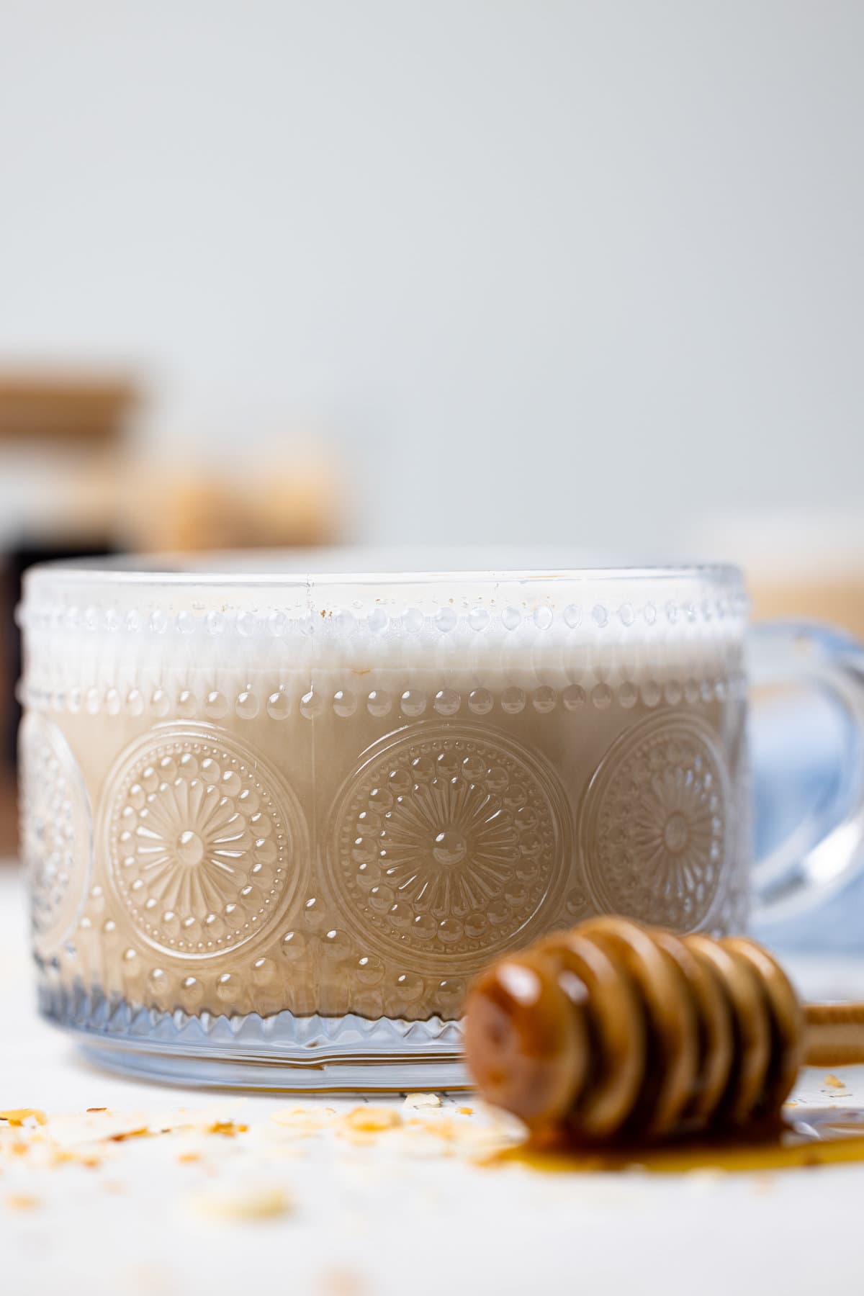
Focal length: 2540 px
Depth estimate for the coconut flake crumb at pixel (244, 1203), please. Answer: 31.8 cm
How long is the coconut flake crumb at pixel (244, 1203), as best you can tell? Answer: 1.3 cm
